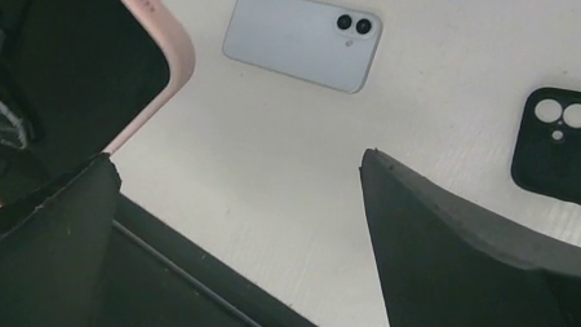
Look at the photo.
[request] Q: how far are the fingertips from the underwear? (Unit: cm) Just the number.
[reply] not visible
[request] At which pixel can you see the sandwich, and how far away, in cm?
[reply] not found
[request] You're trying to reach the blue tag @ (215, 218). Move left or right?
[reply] not in this picture
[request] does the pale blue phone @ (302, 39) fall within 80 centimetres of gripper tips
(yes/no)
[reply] yes
